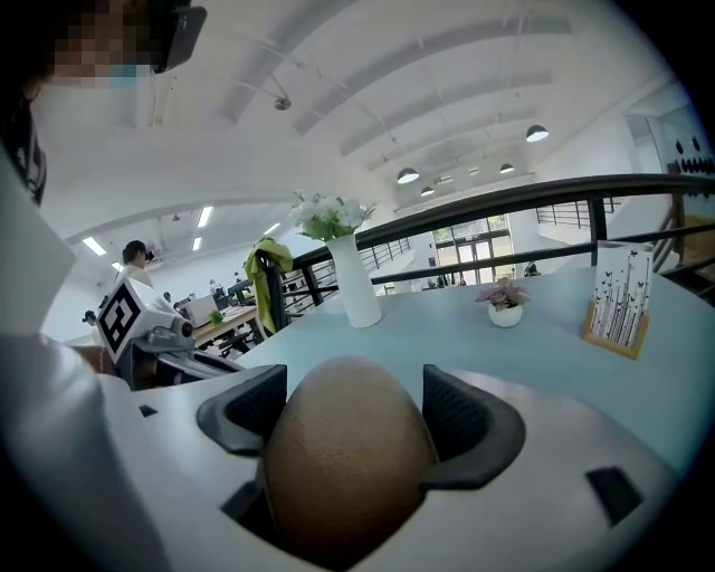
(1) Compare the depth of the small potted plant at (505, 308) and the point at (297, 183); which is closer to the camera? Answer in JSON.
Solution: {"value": "small potted plant at (505, 308)"}
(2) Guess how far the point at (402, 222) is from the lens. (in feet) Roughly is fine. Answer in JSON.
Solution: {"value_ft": 2}
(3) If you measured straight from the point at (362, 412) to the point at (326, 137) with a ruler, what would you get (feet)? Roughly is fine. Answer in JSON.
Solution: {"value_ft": 14}
